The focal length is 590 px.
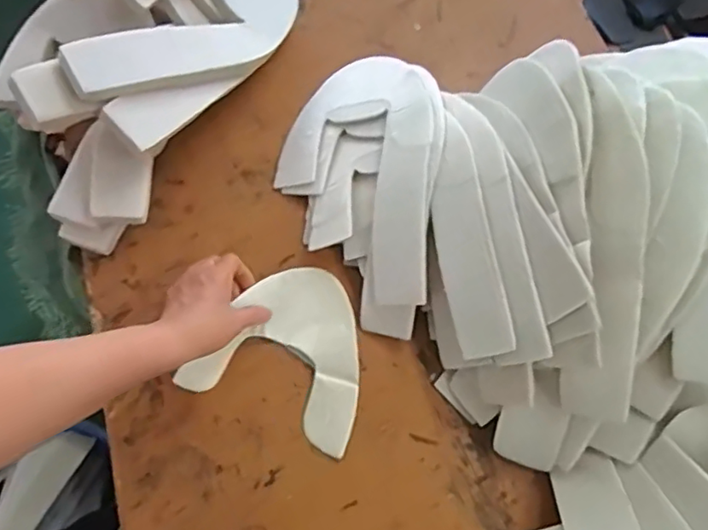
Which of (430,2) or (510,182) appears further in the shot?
(430,2)

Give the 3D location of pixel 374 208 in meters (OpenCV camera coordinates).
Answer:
(0.022, -0.060, 0.628)

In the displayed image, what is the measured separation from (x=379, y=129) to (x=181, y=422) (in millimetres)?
374

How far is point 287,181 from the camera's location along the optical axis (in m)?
0.681

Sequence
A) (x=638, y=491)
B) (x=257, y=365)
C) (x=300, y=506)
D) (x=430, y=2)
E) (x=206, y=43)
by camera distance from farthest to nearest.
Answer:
(x=430, y=2) → (x=206, y=43) → (x=257, y=365) → (x=300, y=506) → (x=638, y=491)

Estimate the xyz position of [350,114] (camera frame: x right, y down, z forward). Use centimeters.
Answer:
(-0.4, -17.5, 68.9)

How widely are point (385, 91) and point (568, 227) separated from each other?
0.923 ft

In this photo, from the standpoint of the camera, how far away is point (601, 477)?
0.522 metres

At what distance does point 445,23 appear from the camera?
0.780 meters

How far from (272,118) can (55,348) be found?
38.8 cm

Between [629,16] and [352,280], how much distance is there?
0.524 m

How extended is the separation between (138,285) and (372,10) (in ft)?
1.527

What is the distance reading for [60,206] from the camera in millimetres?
631

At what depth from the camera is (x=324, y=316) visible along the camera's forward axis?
2.046 feet

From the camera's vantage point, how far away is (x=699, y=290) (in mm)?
512

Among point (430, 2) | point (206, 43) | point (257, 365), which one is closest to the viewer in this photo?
point (257, 365)

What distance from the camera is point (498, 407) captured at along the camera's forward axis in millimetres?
566

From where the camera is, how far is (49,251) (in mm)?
722

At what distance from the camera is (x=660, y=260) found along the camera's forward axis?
1.668ft

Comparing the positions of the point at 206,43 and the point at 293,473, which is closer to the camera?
the point at 293,473

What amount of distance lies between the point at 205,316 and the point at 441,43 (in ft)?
1.562

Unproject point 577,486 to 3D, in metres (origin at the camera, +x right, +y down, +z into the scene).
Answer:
(0.200, 0.197, 0.530)

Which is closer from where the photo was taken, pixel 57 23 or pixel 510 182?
pixel 510 182
